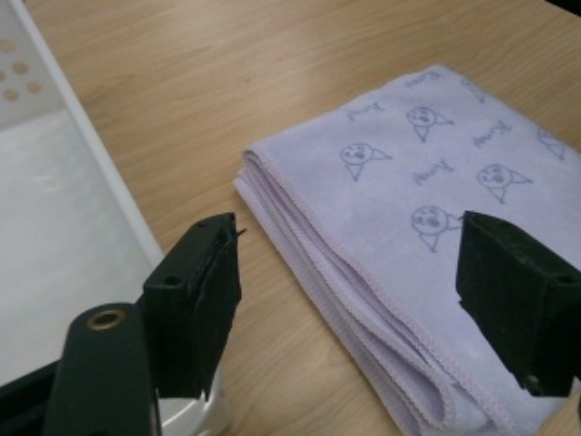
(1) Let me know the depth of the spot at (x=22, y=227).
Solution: around 9.5in
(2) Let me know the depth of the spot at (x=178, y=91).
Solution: around 12.4in
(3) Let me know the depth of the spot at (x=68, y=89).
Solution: around 7.4in
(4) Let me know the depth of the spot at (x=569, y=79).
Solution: around 12.2in
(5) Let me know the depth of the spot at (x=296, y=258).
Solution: around 8.4in
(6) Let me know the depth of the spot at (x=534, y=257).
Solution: around 2.9in
